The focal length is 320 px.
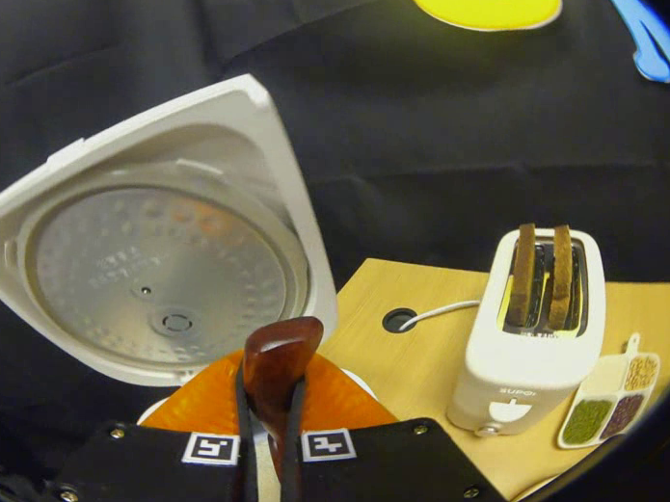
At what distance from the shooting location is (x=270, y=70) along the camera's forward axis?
0.487 m

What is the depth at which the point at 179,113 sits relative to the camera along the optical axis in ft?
0.306

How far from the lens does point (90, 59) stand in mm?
448

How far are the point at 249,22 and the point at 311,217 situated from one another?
562 millimetres

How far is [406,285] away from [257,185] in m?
0.440

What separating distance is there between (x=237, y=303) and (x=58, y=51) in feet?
2.936

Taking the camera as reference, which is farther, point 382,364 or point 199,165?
point 382,364

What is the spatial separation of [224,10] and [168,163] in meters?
0.601

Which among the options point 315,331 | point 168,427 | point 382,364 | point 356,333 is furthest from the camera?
point 356,333

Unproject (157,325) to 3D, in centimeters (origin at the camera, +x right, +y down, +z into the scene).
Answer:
(-11.9, 6.2, 18.3)

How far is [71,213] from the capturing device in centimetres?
11.0

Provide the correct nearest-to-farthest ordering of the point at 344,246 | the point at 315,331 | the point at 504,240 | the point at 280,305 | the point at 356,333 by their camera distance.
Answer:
the point at 315,331 → the point at 280,305 → the point at 504,240 → the point at 356,333 → the point at 344,246

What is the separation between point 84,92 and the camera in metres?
0.487

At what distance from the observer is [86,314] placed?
154 mm

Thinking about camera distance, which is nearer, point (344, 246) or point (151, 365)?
point (151, 365)

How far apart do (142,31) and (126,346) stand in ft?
2.420

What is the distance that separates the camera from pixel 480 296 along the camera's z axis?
46.7cm

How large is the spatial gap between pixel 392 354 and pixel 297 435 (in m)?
0.369

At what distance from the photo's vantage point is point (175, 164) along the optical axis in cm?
11.6

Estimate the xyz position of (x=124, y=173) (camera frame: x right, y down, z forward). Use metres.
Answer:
(-0.090, -0.037, 0.107)

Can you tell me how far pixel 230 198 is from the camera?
0.451ft

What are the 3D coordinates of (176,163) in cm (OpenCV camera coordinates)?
(-6.8, -4.3, 11.6)

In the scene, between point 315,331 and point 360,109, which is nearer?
point 315,331
